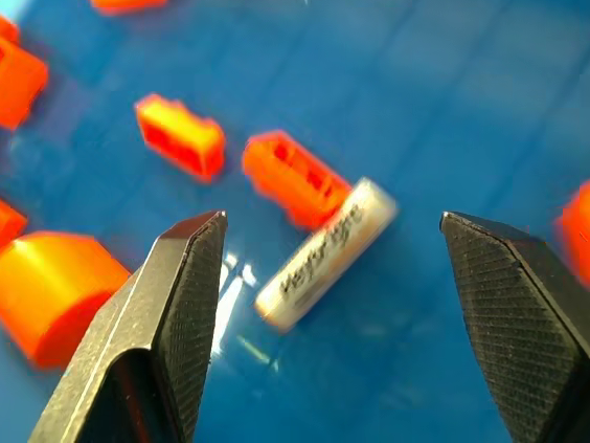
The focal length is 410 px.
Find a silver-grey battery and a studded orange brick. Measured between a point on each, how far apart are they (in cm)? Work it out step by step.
Silver-grey battery: at (325, 251), depth ≈ 13.3 cm
Studded orange brick: at (294, 178), depth ≈ 13.8 cm
Gap in the image plane ≈ 2.6 cm
Depth gap = 13.8 - 13.3 = 0.5 cm
Total distance = sqrt(gap in the image plane^2 + depth gap^2) = sqrt(2.6^2 + 0.5^2) = 2.6 cm
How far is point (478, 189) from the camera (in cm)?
13.8
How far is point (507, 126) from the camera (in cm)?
13.9
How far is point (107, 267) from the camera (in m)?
0.155
